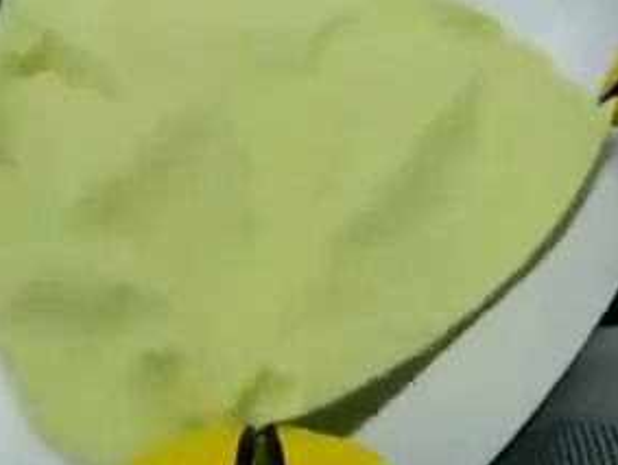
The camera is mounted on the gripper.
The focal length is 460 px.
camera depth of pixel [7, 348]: 0.14 metres
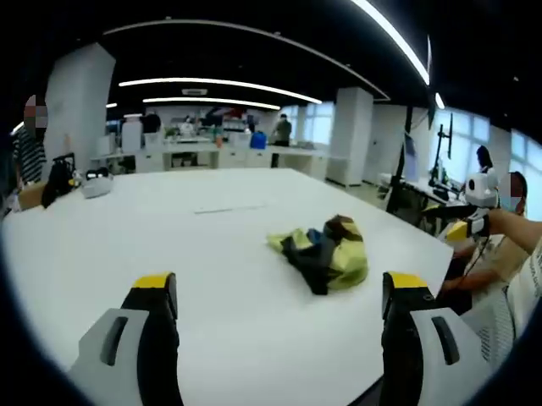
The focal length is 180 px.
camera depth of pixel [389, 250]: 0.42 metres
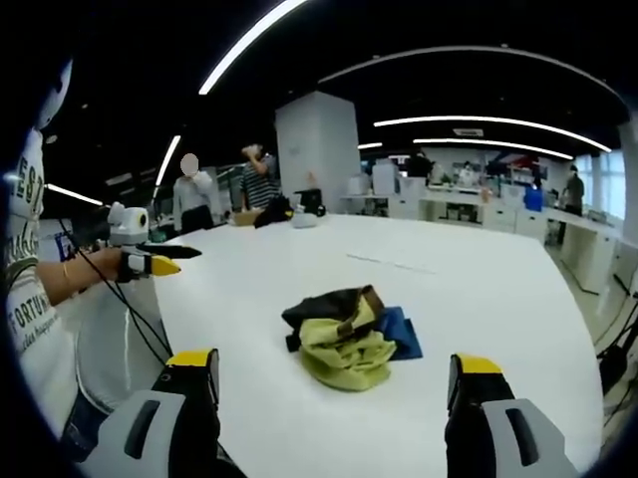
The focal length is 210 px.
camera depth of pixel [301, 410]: 0.21 metres
